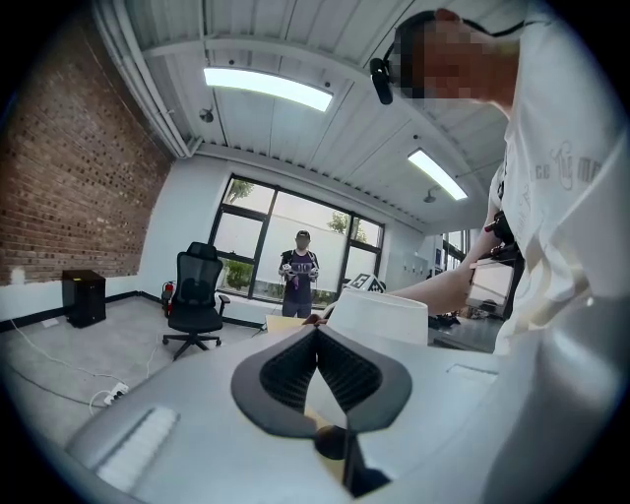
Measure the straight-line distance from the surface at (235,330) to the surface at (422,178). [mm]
The distance is about 3749 mm.
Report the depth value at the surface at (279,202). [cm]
It's 276 cm away.
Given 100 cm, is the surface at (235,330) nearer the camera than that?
no
